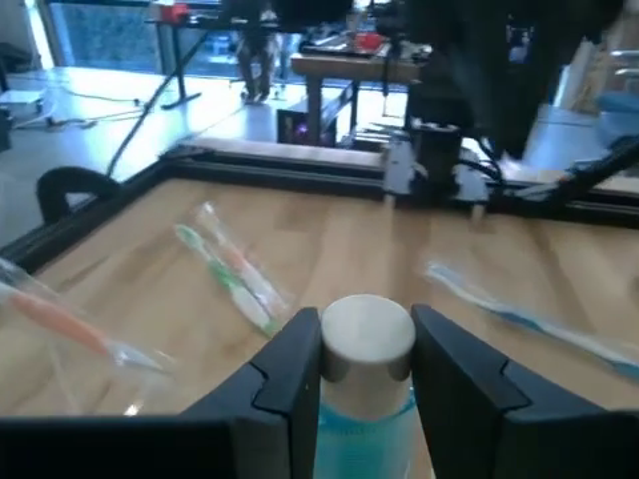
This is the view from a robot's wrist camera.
Along the camera's viewing axis, point <338, 266> is 41.8 cm out.
Of point <530, 67> and point <305, 330>, the lower depth value goes to point <305, 330>.
The scene depth at point <360, 131> is 276.5 cm.
Point <228, 220> sits 49.6 cm from the camera.
From the lens, point <273, 89> is about 419.9 cm away.
The estimated depth of point <29, 159> from the camera is 300.0 cm.
